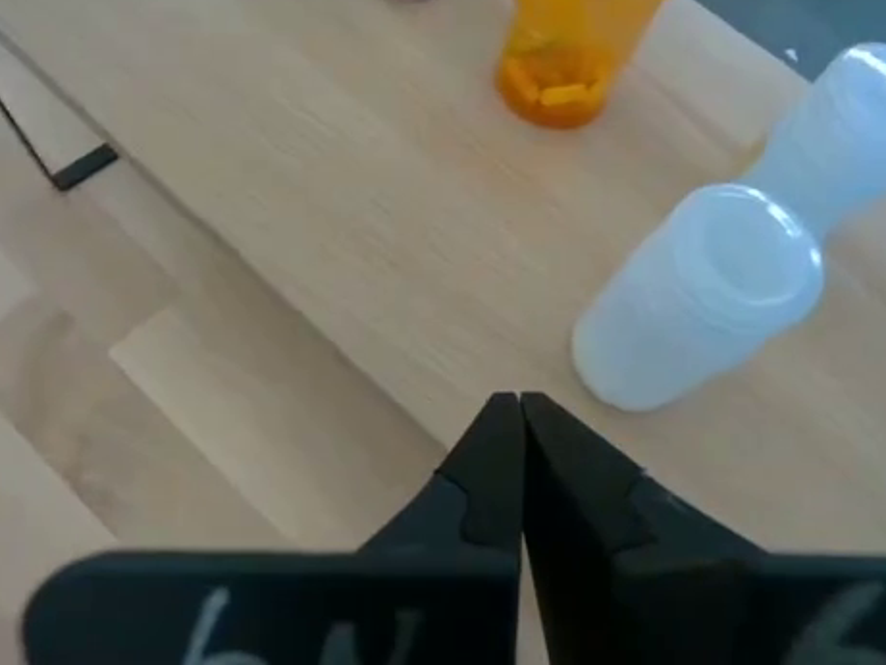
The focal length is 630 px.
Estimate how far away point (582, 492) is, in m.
0.070
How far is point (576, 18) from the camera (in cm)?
16.8
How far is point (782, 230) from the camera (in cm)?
12.2
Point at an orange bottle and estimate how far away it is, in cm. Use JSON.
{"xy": [567, 41], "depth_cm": 17.7}
